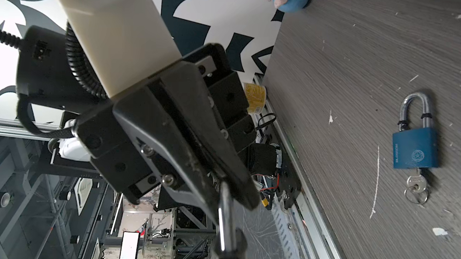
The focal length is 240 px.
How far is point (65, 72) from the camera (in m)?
0.18
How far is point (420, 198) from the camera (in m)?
0.22
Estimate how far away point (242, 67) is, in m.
0.72
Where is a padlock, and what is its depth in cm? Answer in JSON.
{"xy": [413, 142], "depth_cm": 22.3}
